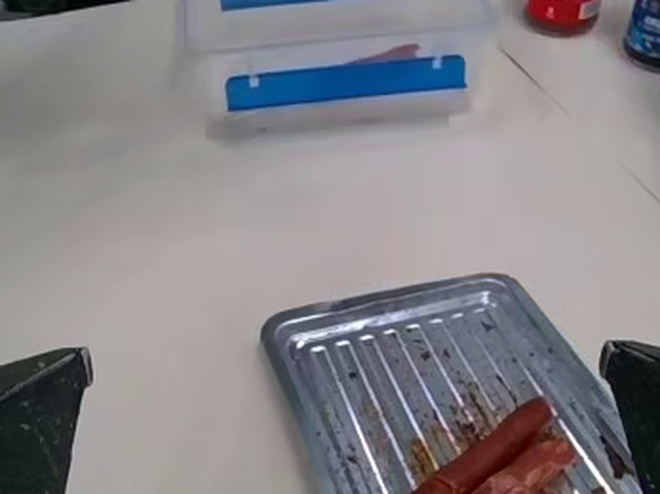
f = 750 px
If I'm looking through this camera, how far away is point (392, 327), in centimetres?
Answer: Maybe 36.5 centimetres.
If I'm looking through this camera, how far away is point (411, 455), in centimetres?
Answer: Maybe 31.3 centimetres.
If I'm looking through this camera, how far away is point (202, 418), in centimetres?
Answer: Maybe 33.9 centimetres.
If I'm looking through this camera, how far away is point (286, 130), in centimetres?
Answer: Maybe 51.8 centimetres.
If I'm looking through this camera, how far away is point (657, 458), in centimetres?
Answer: Maybe 8.7 centimetres.
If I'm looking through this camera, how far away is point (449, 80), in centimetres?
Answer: Maybe 49.8 centimetres.
